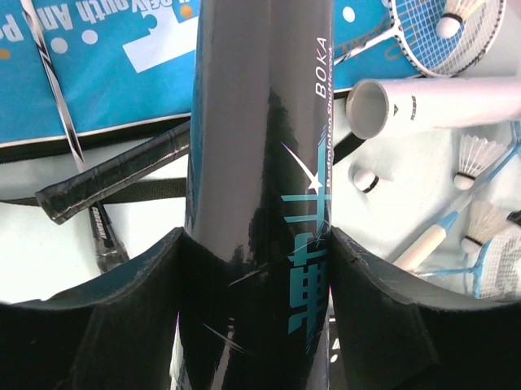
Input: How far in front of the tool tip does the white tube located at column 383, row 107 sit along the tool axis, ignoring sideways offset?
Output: about 8.1 in
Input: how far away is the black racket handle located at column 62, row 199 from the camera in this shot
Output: about 9.3 in
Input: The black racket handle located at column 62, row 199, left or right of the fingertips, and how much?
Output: 5.8 in to the left
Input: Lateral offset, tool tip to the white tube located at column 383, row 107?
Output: 5.1 in to the right
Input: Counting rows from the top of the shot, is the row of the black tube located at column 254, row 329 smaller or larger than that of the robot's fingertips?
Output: larger
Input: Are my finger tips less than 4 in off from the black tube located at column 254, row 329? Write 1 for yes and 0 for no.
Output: 1
